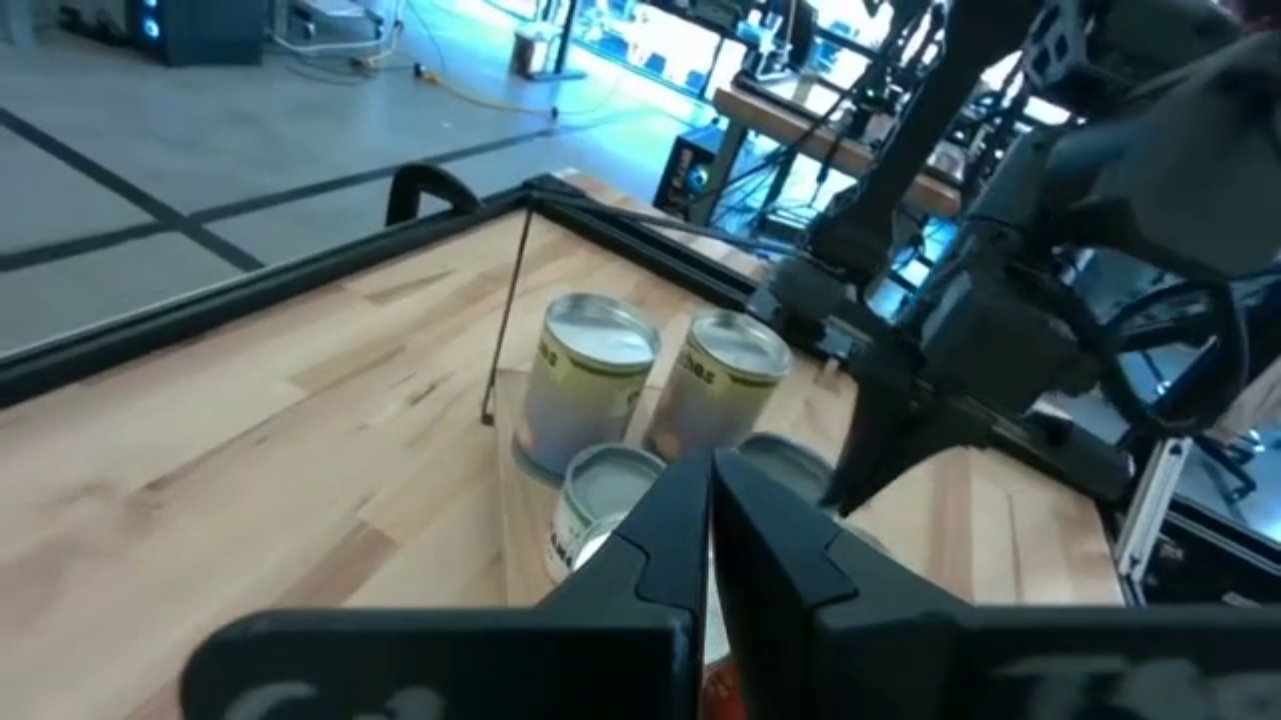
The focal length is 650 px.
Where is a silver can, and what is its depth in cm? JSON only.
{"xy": [597, 343], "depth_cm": 35.2}
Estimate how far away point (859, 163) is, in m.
1.810
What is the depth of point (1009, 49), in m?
0.505
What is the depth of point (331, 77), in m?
3.384
